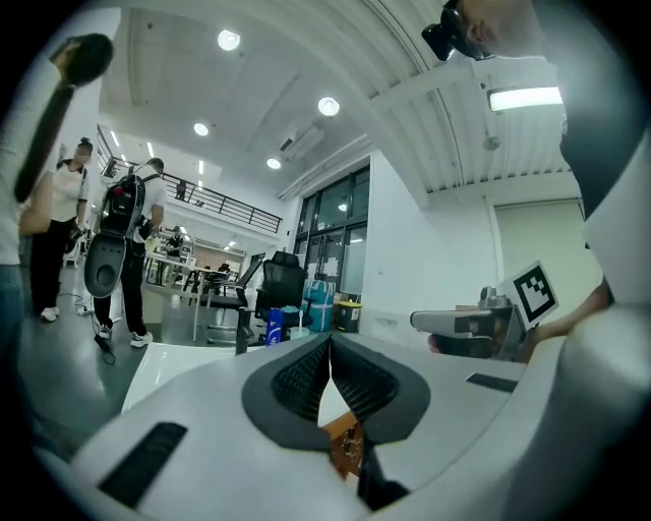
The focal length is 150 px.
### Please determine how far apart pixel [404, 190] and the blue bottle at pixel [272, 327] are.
3.27 metres

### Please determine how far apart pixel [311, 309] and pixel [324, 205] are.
3.81 metres

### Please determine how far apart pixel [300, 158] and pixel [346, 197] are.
2.38 metres

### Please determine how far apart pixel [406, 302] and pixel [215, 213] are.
5.94 metres

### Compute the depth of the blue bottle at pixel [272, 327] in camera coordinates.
0.52 metres

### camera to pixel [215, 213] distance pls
4.46 metres

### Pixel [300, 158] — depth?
4.92 metres

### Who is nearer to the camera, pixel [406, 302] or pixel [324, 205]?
Pixel [406, 302]

